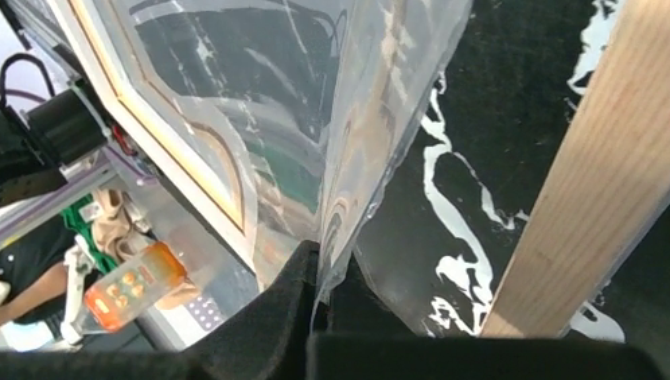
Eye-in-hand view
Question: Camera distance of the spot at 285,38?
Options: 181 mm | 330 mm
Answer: 181 mm

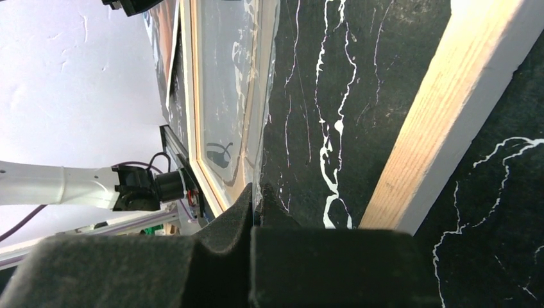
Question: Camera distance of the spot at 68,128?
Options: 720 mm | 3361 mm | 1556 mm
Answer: 720 mm

